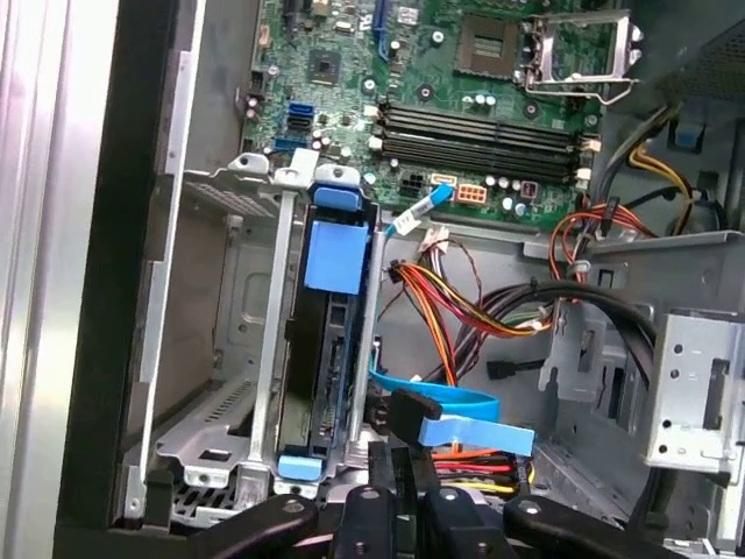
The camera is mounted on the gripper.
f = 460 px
- distance from camera to the small square chip at (324, 63)? I need it in cm. Format: JSON
- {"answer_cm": 31.5}
- Any idea how wide the small square chip at (324, 63) is? I need it in cm. Format: JSON
- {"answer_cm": 2.2}
